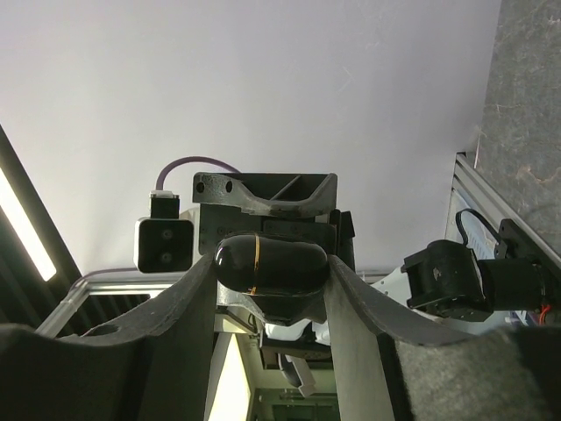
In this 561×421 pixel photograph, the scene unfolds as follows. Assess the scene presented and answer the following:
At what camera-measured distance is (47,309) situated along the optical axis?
2.102 metres

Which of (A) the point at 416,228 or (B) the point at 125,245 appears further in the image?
(B) the point at 125,245

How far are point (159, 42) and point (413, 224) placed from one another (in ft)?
2.028

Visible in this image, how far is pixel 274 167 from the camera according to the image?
705 mm

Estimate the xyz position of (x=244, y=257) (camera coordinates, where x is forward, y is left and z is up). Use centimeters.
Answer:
(12.2, 1.2, -1.6)

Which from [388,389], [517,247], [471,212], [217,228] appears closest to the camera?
[388,389]

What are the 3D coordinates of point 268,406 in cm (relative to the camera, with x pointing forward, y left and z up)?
(389.9, 11.7, -223.9)

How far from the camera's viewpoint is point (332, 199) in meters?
0.202

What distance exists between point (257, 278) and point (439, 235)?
0.728 metres

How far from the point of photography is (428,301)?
0.387 metres

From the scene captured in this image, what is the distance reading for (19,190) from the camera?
1877 millimetres

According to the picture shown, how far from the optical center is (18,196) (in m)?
1.902

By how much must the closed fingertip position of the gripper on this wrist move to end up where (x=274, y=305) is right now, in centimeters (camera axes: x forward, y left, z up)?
(1.4, 0.0, -2.4)

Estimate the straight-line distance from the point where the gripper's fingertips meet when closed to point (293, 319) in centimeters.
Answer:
3.0

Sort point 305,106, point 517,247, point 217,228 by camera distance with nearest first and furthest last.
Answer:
point 217,228
point 517,247
point 305,106

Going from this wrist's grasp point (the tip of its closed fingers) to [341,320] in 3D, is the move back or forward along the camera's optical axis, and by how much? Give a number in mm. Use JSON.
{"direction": "back", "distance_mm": 48}

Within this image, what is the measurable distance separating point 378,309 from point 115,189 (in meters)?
0.790

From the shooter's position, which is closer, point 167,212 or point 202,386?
point 202,386

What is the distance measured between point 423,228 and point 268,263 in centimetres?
70.4

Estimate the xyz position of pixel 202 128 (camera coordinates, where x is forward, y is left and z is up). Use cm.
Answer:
(67.5, 15.0, 16.3)

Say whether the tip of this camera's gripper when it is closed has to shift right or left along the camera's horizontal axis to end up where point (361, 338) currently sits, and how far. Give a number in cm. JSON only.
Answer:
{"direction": "right", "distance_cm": 2.1}

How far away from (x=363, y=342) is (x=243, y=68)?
614 mm

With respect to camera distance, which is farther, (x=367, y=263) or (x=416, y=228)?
(x=367, y=263)

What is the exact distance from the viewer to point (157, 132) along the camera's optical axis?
2.253 ft

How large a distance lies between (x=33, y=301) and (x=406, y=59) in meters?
2.355

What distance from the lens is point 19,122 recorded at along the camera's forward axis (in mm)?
702

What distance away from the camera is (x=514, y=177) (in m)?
0.460
